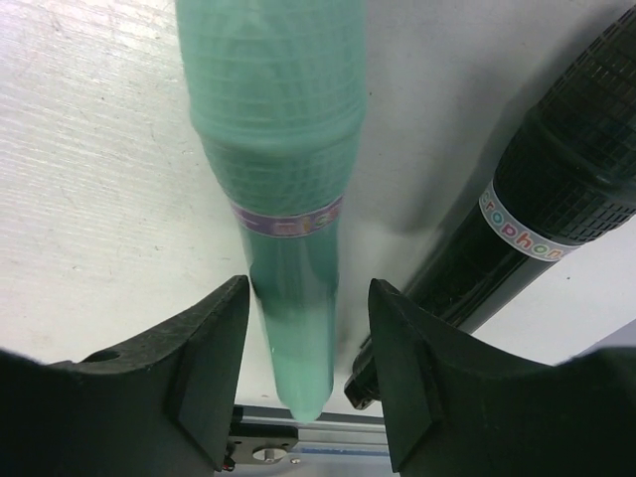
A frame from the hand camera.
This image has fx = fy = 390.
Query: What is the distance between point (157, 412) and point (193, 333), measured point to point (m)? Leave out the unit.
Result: 0.027
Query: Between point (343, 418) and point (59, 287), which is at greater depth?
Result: point (343, 418)
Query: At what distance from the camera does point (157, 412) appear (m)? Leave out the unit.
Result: 0.063
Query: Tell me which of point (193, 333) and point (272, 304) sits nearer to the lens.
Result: point (193, 333)
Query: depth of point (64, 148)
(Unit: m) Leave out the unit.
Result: 0.129
